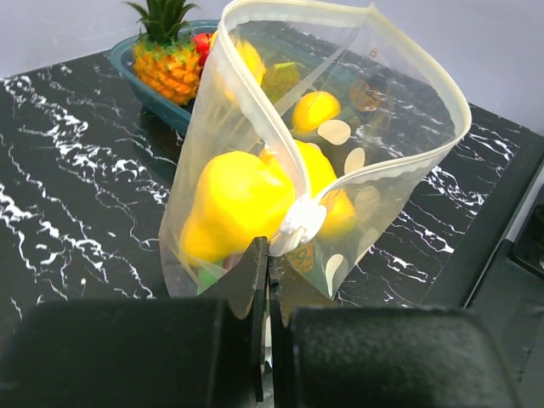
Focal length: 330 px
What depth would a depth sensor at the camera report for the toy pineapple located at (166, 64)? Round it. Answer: The depth is 46 centimeters.
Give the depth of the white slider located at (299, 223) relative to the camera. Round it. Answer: Roughly 11 centimeters.
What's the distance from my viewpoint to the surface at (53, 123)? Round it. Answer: Roughly 48 centimeters.
